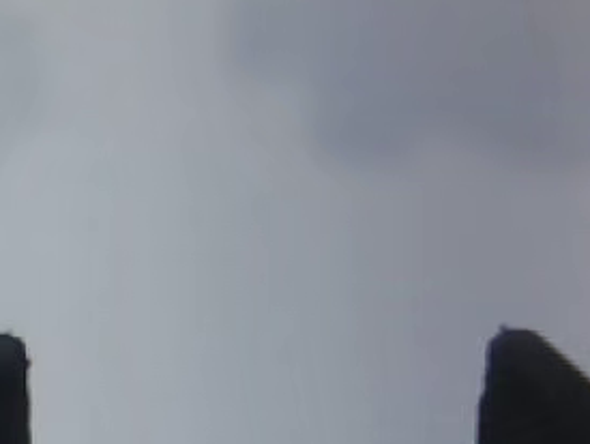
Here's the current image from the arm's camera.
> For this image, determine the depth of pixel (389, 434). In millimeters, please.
It's about 268 mm away.
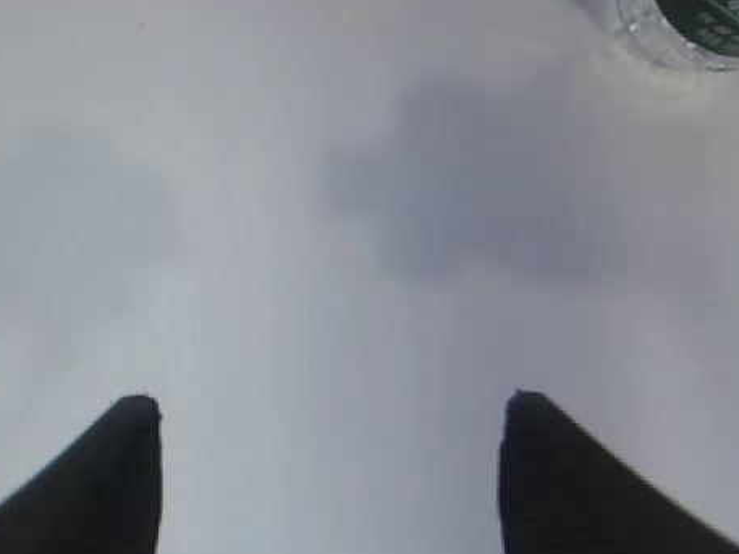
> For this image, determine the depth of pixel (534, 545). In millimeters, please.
It's about 108 mm away.
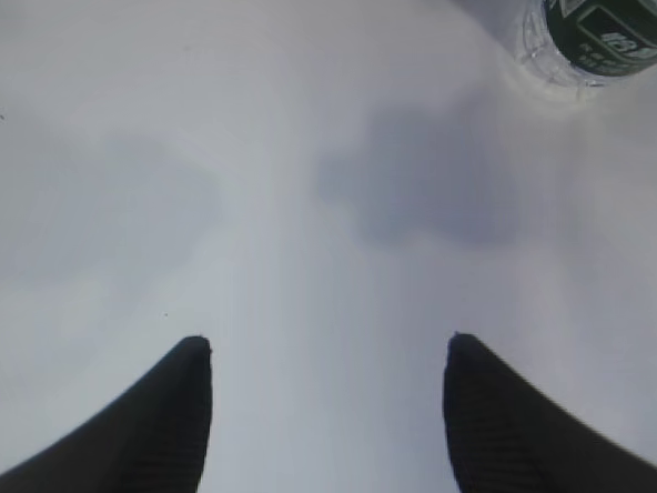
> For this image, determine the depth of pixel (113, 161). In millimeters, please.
It's about 253 mm away.
